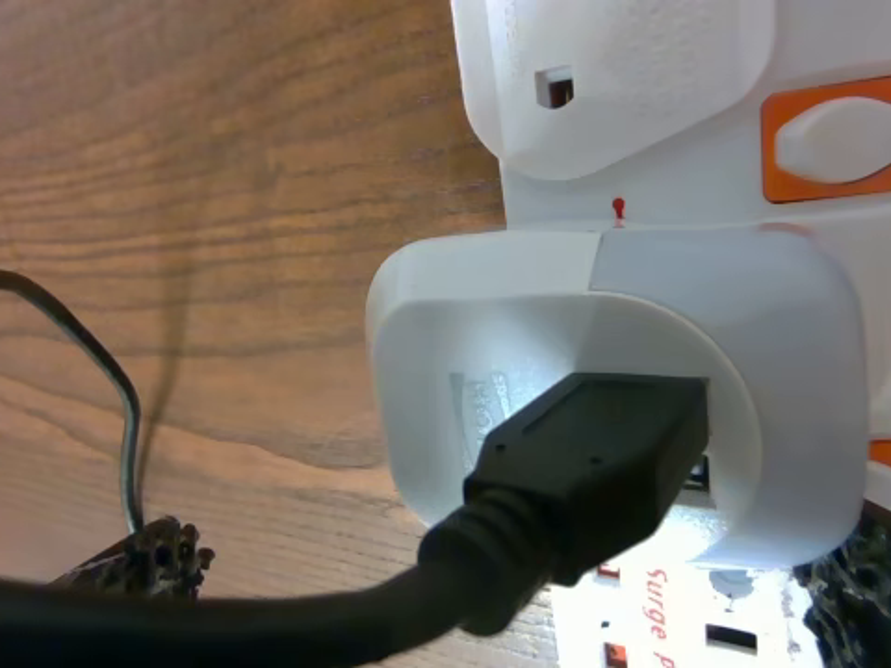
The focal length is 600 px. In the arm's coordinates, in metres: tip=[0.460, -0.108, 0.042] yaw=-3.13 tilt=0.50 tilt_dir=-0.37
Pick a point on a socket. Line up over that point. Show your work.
Socket: at (849, 58)
Going straight down, the gripper lands at: (577, 427)
Error right in the image ≈ 0.043 m
Error up in the image ≈ 0.074 m
Image right, in the arm's axes = (cos(yaw), sin(yaw)) = (cos(-3.13), sin(-3.13)) = (-1.000, -0.012)
Image up, in the arm's axes = (-sin(yaw), cos(yaw)) = (0.012, -1.000)
Move = error right * image right + error up * image up = 0.043 * (-1.000, -0.012) + 0.074 * (0.012, -1.000) = (-0.042, -0.075) m
Target = tip + move = (0.460, -0.108) + (-0.042, -0.075) = (0.418, -0.183) m
Distance to move = sqrt((-0.042)^2 + (-0.075)^2) = 0.086 m
Lined up already (within 0.02 m)? 0.086 >= 0.02, so no
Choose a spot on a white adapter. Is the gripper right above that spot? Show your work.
White adapter: at (626, 353)
Going straight down, the gripper lands at: (577, 427)
Error right in the image ≈ 0.023 m
Error up in the image ≈ 0.038 m
Image right, in the arm's axes = (cos(yaw), sin(yaw)) = (cos(-3.13), sin(-3.13)) = (-1.000, -0.012)
Image up, in the arm's axes = (-sin(yaw), cos(yaw)) = (0.012, -1.000)
Move = error right * image right + error up * image up = 0.023 * (-1.000, -0.012) + 0.038 * (0.012, -1.000) = (-0.023, -0.038) m
Target = tip + move = (0.460, -0.108) + (-0.023, -0.038) = (0.437, -0.146) m
Distance to move = sqrt((-0.023)^2 + (-0.038)^2) = 0.044 m
Lined up (within 0.02 m)? 0.044 >= 0.02, so no
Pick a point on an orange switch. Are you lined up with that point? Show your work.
Orange switch: at (839, 138)
Going straight down, the gripper lands at: (577, 427)
Error right in the image ≈ 0.044 m
Error up in the image ≈ 0.062 m
Image right, in the arm's axes = (cos(yaw), sin(yaw)) = (cos(-3.13), sin(-3.13)) = (-1.000, -0.012)
Image up, in the arm's axes = (-sin(yaw), cos(yaw)) = (0.012, -1.000)
Move = error right * image right + error up * image up = 0.044 * (-1.000, -0.012) + 0.062 * (0.012, -1.000) = (-0.043, -0.063) m
Target = tip + move = (0.460, -0.108) + (-0.043, -0.063) = (0.417, -0.171) m
Distance to move = sqrt((-0.043)^2 + (-0.063)^2) = 0.076 m
Lined up (within 0.02 m)? 0.076 >= 0.02, so no
